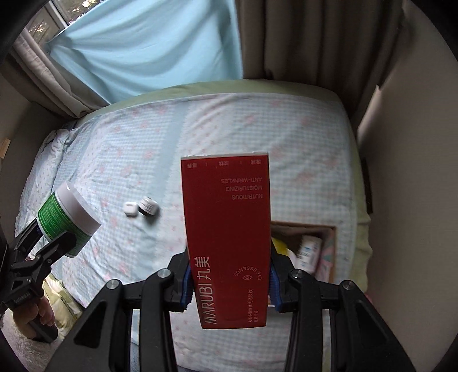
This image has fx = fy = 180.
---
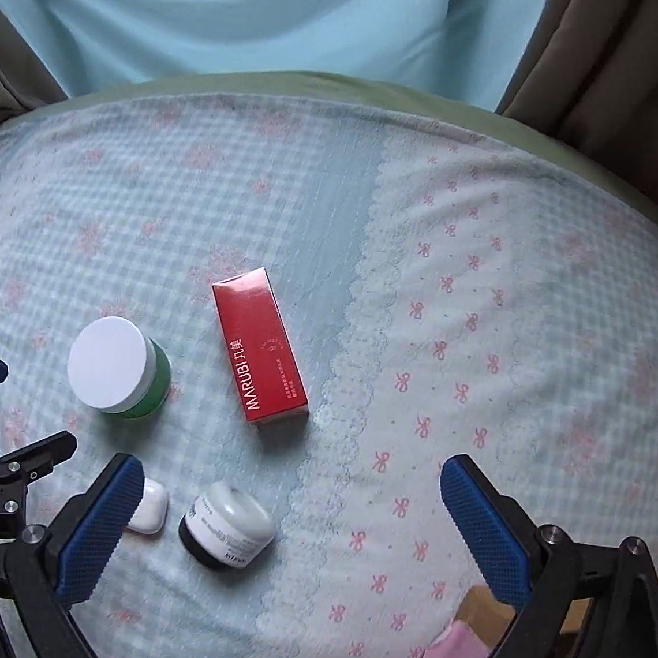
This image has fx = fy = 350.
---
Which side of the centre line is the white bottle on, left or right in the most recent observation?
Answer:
Left
